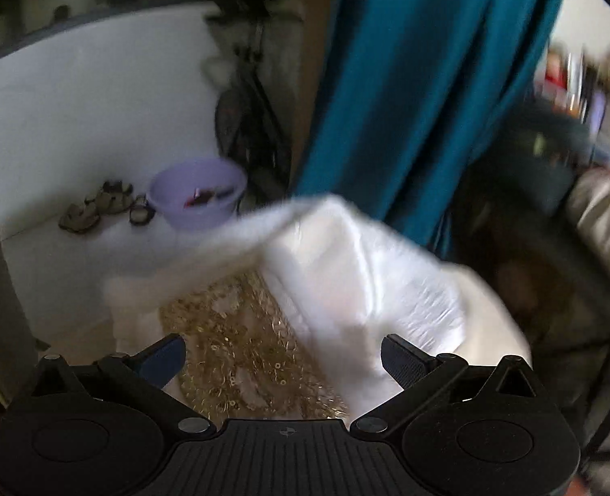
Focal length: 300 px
Prompt: Camera-to-spot at x=495, y=198 range?
Response: Around 13 inches.

Prompt: how far past the spot at x=384, y=115 is the spot at x=176, y=113, depth-wise
Response: Around 42 inches.

Prompt: Compute the depth of the spot at x=497, y=104 in camera coordinates.
Response: Around 11 inches.

Prompt: Let me know the depth of the spot at x=67, y=145.
Response: Around 45 inches.

Prompt: The spot at x=185, y=80 is how far from the camera?
Response: Around 51 inches.

Prompt: need distance the spot at x=176, y=113 to the spot at x=57, y=149
Response: Around 26 inches.

